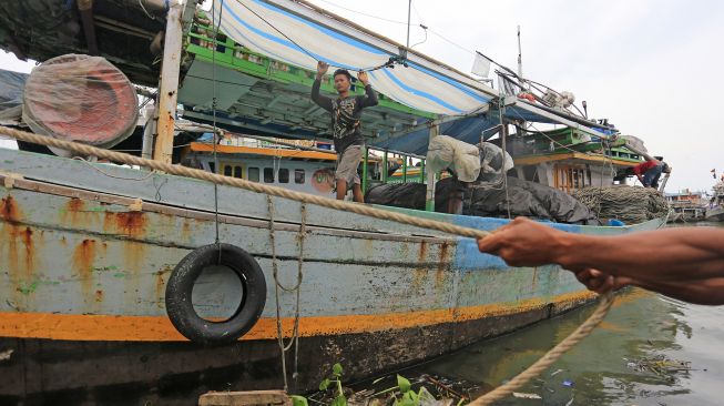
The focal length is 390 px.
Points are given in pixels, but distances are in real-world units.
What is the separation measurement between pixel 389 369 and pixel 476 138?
5.48 metres

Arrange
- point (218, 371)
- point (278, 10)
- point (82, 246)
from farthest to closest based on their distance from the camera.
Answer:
1. point (278, 10)
2. point (218, 371)
3. point (82, 246)

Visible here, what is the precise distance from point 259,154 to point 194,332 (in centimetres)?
668

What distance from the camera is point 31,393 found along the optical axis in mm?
2730

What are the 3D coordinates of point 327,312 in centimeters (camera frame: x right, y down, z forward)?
(-33, 104, 372)

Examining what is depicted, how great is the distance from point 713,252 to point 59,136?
3.65 meters

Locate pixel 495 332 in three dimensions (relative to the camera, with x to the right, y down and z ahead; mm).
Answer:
(1811, 1758, 5309)

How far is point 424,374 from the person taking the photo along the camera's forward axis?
4.30m

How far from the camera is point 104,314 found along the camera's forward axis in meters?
2.87

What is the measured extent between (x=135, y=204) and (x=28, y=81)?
111 cm

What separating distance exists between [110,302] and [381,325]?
8.03 feet

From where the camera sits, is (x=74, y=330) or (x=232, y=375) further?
(x=232, y=375)

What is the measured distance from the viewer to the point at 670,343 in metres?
5.58

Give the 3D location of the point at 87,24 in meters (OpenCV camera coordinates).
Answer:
(-2.74, -1.77, 3.88)

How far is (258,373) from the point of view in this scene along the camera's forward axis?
3.49 metres

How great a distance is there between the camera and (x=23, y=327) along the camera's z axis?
8.80 feet

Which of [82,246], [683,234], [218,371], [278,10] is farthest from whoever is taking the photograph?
[278,10]

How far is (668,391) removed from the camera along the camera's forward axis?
4051 millimetres

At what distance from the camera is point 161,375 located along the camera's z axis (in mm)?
3088

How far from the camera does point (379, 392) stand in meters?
3.79

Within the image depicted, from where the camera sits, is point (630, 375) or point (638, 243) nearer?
point (638, 243)

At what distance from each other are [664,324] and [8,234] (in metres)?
8.60

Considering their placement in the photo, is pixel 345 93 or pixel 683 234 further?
pixel 345 93
